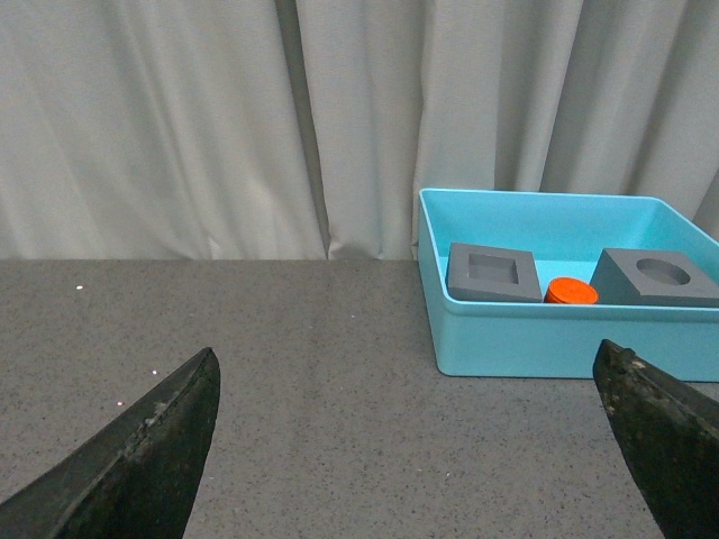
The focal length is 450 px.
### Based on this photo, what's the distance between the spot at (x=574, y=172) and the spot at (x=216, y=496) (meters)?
0.557 meters

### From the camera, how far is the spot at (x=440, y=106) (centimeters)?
50.6 centimeters

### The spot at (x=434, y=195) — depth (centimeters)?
58.1 centimeters

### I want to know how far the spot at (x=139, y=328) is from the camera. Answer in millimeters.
499 millimeters

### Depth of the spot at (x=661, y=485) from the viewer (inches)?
3.2 inches

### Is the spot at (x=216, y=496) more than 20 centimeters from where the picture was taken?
yep

